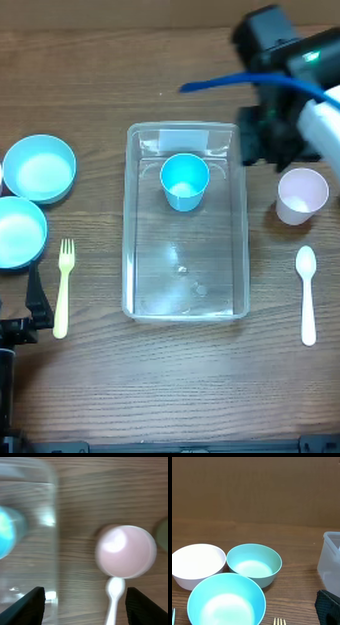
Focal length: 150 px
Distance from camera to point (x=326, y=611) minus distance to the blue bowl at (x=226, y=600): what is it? I'd say -0.189 meters.
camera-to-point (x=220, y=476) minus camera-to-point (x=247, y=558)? by 0.146 meters
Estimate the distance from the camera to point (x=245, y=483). About 0.546 meters.
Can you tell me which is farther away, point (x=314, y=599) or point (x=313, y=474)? My answer is point (x=313, y=474).
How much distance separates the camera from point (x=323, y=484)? I'd say 0.554 meters.
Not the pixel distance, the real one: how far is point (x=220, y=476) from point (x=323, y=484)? approx 0.366 meters
